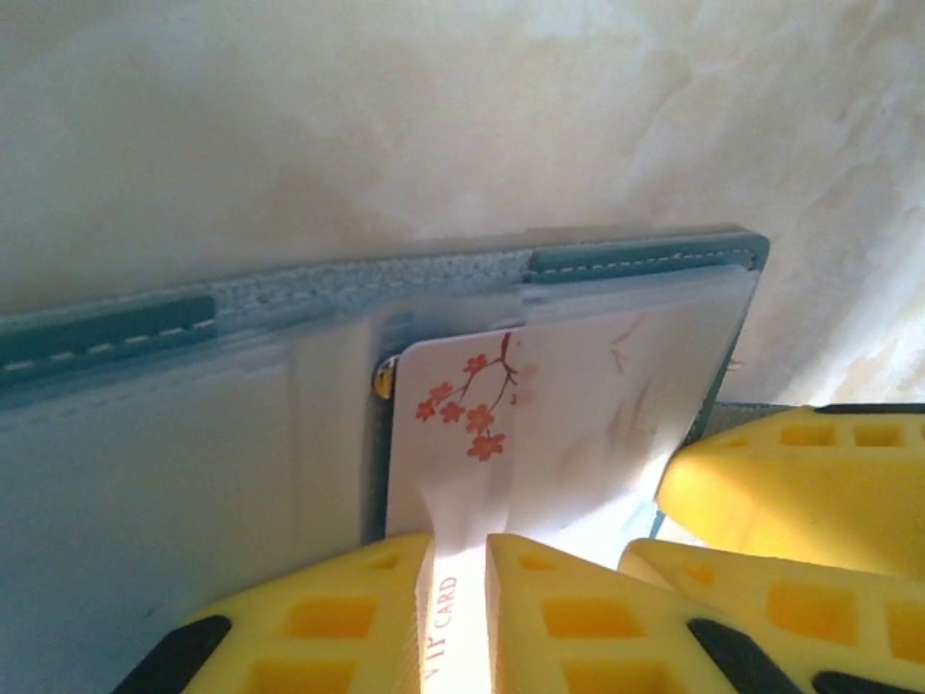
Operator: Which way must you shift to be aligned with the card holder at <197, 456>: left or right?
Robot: My answer: left.
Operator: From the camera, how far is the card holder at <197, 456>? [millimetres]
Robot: The card holder at <197, 456> sits about 64 millimetres away.
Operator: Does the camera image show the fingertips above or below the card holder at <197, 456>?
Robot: In the camera image, the fingertips are below the card holder at <197, 456>.
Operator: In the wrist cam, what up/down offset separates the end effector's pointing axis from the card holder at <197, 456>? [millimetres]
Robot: Roughly 33 millimetres up.
